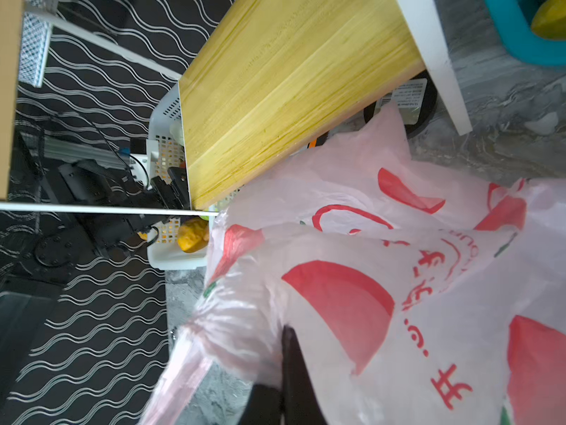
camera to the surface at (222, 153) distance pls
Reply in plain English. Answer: The scene depth at the surface at (222, 153) is 271 millimeters.
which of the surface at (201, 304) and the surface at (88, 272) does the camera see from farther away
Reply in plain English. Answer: Between the surface at (201, 304) and the surface at (88, 272), the one lying at greater depth is the surface at (88, 272).
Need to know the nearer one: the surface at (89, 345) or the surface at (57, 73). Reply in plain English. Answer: Weighing the surface at (89, 345) against the surface at (57, 73) for camera distance, the nearer is the surface at (57, 73).
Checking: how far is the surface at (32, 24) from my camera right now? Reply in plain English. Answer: The depth of the surface at (32, 24) is 258 millimeters.
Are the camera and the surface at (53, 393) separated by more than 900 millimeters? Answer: Nope
